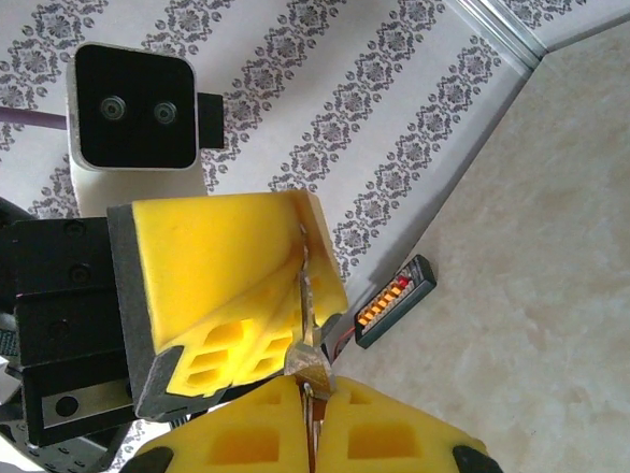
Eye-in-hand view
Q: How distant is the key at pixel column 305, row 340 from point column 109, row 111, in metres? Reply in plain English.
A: The real-world distance between point column 109, row 111 and the key at pixel column 305, row 340 is approximately 0.111 metres.
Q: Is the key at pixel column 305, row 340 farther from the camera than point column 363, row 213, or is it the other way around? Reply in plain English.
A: Comparing point column 363, row 213 and the key at pixel column 305, row 340, the more distant object is point column 363, row 213.
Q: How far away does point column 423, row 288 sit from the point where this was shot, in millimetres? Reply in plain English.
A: Looking through the camera, point column 423, row 288 is about 556 millimetres away.
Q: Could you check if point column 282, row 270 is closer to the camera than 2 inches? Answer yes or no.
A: no
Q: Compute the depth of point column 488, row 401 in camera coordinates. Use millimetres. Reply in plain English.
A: Point column 488, row 401 is at a depth of 373 millimetres.
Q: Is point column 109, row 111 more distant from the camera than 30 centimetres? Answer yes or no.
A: no
